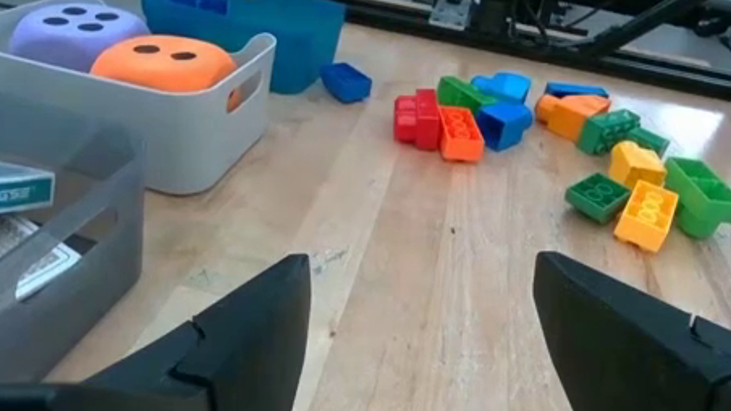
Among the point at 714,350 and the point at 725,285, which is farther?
the point at 725,285

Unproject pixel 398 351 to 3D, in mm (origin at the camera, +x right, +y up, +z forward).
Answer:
(18, -79, 288)

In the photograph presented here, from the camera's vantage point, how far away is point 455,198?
1.347ft

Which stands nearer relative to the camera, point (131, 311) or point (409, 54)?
point (131, 311)

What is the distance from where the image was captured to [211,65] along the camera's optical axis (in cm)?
35.3

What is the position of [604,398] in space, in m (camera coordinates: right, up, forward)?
(0.037, -0.030, 0.081)

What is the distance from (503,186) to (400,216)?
4.07 inches

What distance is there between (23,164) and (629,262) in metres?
0.403

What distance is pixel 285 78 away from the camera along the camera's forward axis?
0.523 meters

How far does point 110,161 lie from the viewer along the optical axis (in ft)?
0.967

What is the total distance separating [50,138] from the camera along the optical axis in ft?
0.987

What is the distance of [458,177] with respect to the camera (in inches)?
17.27

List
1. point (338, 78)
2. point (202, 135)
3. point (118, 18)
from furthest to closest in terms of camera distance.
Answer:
point (338, 78) > point (118, 18) > point (202, 135)

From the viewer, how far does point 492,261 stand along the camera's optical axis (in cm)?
35.6

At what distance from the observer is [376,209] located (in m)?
0.389

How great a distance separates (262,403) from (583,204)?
378mm

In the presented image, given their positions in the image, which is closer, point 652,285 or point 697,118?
point 652,285

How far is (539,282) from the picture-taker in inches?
4.11

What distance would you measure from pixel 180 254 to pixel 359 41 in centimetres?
45.7

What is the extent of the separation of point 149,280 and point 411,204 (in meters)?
0.190

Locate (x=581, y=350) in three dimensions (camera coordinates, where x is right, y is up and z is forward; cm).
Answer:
(3.5, -2.4, 8.6)

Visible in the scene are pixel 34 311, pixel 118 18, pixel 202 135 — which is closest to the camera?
pixel 34 311

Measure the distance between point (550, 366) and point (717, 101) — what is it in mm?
570
